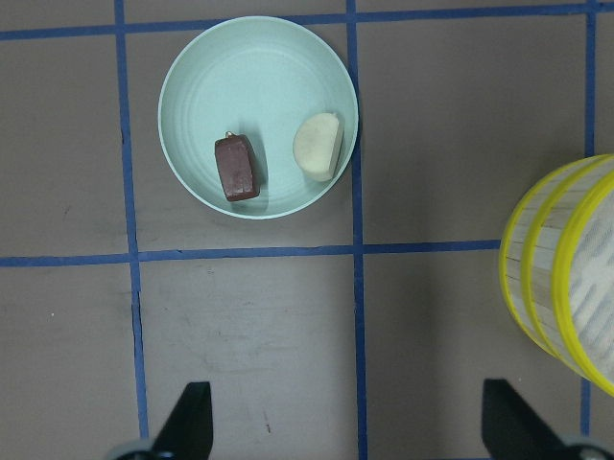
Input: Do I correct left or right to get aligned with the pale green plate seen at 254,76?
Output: Left
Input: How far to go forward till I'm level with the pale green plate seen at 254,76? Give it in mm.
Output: 322 millimetres
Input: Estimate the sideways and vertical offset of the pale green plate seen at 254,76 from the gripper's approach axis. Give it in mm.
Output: 70 millimetres to the left, 186 millimetres up
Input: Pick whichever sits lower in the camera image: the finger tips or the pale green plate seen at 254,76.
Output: The finger tips
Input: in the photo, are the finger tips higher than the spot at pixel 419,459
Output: Yes
